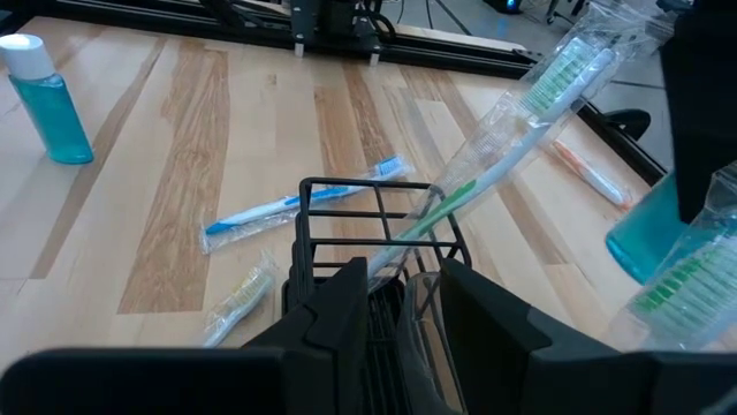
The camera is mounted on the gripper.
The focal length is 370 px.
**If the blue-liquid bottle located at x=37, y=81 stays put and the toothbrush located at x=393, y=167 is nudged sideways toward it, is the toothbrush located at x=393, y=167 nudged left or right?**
Left.

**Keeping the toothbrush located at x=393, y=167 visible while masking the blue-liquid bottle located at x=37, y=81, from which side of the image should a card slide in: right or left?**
Left.

